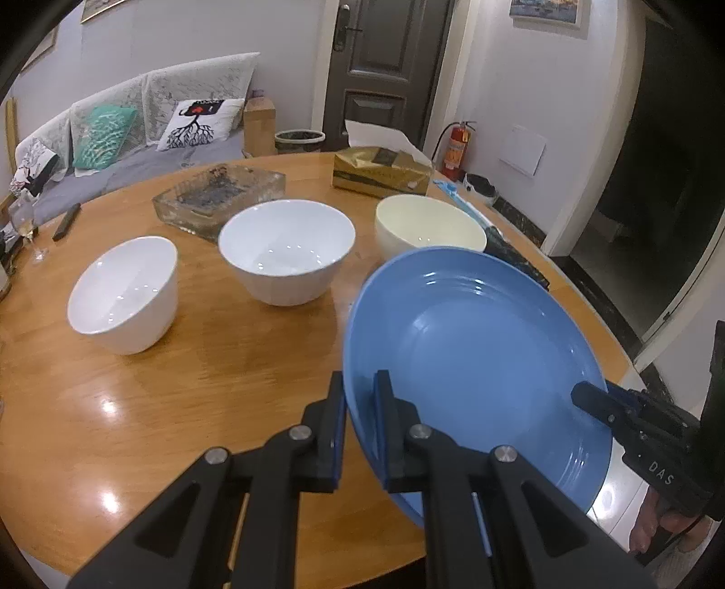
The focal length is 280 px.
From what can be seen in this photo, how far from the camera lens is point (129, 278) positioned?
20.5 centimetres

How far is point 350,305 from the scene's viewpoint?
26.2 cm

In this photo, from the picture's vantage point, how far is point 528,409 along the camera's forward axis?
15.5 centimetres

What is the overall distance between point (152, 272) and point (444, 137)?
7.106 ft

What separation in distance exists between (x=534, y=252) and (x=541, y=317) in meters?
0.279

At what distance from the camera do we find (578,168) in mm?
1002

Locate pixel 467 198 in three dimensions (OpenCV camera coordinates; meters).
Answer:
(0.211, -0.217, 0.499)

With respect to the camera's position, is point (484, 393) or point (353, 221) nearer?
point (484, 393)

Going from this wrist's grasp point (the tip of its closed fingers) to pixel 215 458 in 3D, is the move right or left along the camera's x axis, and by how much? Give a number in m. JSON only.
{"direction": "left", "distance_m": 0.041}

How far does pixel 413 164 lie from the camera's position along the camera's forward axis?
384 millimetres

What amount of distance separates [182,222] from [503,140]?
6.246 feet

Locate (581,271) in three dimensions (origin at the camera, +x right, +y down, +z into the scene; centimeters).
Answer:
(138.6, -22.4, 133.9)

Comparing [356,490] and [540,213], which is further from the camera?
[540,213]

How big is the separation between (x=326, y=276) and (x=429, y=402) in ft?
0.399

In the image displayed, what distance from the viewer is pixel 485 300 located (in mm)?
194

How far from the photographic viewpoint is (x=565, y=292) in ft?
1.110

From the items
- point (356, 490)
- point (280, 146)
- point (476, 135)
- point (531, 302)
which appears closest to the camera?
point (356, 490)

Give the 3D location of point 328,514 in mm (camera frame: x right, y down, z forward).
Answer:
(-21, 129, 137)

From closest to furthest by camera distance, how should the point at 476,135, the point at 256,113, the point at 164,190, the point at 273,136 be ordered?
the point at 164,190 < the point at 256,113 < the point at 273,136 < the point at 476,135

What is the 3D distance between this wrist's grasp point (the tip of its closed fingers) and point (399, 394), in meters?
0.027

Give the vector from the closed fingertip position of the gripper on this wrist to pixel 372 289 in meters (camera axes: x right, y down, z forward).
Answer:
(0.006, -0.044, 0.020)

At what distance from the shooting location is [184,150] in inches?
35.87

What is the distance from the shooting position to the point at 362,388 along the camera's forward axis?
12.4 centimetres

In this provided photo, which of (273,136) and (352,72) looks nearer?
(273,136)

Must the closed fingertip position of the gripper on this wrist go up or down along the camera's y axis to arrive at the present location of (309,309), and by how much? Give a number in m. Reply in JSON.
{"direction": "up", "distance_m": 0.032}

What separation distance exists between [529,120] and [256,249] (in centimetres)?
181.1

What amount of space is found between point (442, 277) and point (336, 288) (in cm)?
11.7
